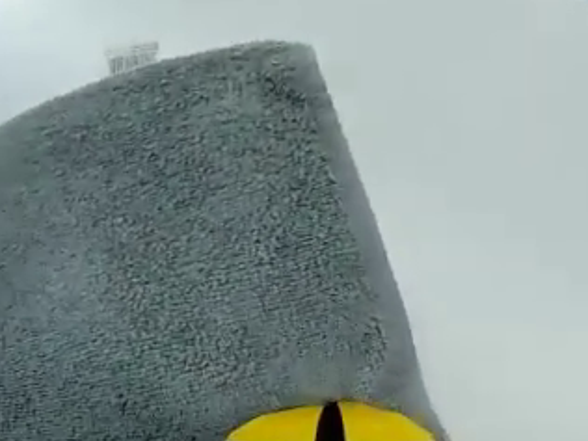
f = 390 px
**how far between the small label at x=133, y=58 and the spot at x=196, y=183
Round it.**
10 cm

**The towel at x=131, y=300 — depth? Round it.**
11 cm

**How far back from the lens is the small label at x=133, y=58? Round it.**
17 cm

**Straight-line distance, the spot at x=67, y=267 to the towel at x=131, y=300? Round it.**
3 cm

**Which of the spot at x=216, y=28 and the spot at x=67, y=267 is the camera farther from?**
The spot at x=216, y=28

